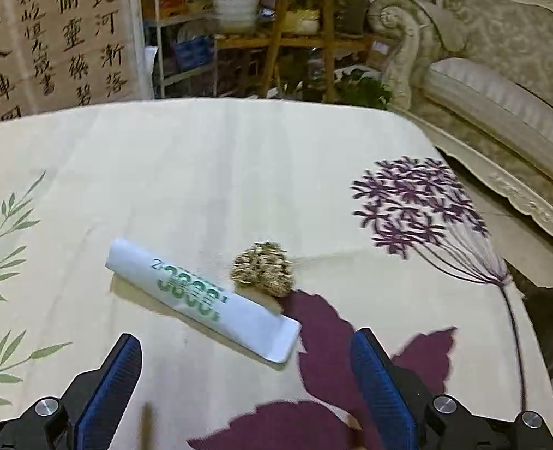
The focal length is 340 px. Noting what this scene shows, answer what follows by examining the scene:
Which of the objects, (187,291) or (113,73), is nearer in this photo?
(187,291)

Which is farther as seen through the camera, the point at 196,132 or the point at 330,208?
the point at 196,132

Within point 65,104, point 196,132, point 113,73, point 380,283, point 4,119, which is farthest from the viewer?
point 113,73

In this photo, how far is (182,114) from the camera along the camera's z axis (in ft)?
0.906

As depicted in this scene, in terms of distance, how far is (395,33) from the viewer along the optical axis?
1.240m

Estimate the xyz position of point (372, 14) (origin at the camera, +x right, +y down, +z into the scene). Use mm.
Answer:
(450, -953, 1255)

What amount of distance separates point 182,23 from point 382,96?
0.849m

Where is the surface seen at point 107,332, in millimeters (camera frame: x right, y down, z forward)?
(-77, 48, 133)

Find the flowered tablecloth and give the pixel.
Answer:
[186,170]

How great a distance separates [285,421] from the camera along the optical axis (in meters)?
0.116

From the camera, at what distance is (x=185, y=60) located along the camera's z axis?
118.5cm

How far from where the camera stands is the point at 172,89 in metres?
1.244

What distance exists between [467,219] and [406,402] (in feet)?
0.585

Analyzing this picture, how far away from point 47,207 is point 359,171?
0.718ft

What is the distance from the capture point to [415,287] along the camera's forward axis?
168mm

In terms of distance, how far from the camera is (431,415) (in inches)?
2.64

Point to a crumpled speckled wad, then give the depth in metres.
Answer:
(264, 269), 0.151 metres

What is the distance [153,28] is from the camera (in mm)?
987
